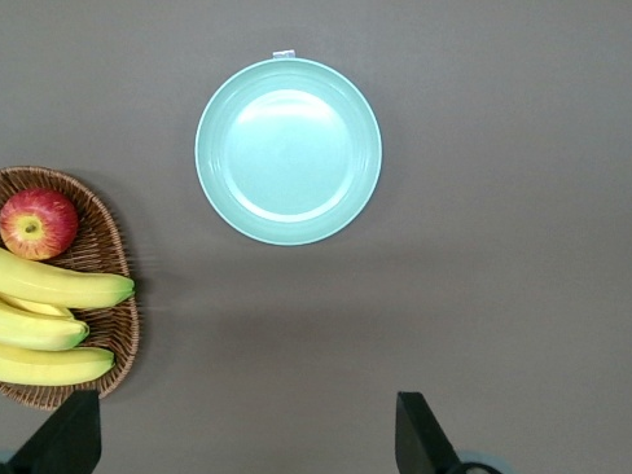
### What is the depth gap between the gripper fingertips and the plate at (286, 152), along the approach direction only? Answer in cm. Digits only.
39.1

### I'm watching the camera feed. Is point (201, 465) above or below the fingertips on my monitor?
Below

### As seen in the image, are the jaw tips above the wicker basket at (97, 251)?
Nope

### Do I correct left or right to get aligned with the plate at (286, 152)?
right

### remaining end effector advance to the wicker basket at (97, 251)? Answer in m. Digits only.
0.394

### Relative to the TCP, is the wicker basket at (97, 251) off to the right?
Nope

